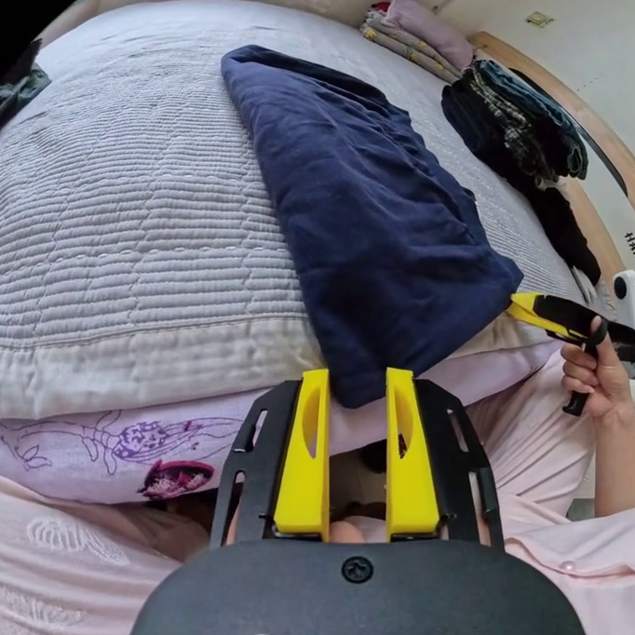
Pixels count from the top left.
what is distance of the spot at 359,209 to the camera
A rough figure will do.
Answer:
181 mm
what is distance of the spot at 376,457 to the camera
A rough figure will do.
Answer:
634 mm
what is distance of the spot at 152,248 to the camera
A rough figure will do.
Answer:
165 mm
